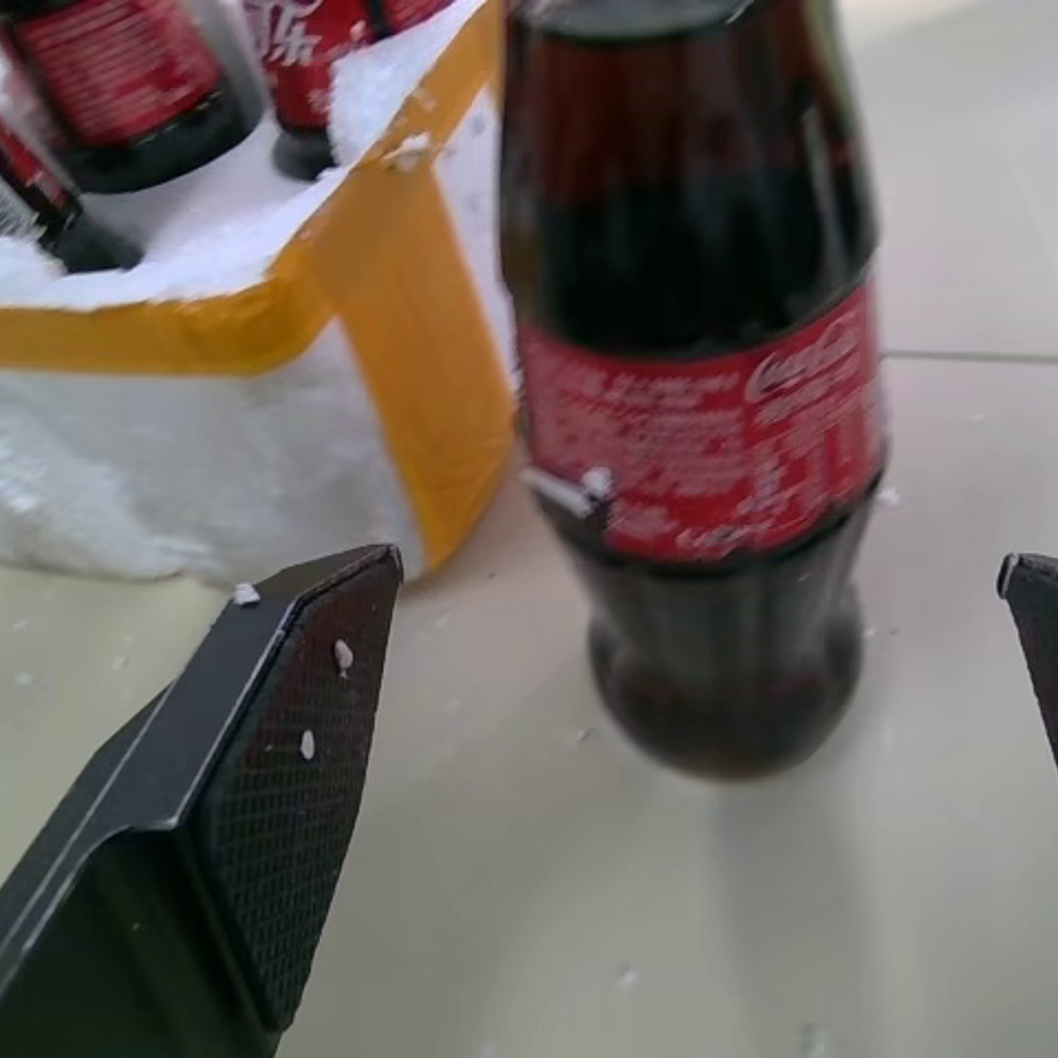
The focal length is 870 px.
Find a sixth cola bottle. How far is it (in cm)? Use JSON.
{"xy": [693, 230], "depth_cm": 9.6}
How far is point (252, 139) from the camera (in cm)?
25.6
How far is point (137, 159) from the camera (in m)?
0.244
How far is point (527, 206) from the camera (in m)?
0.101
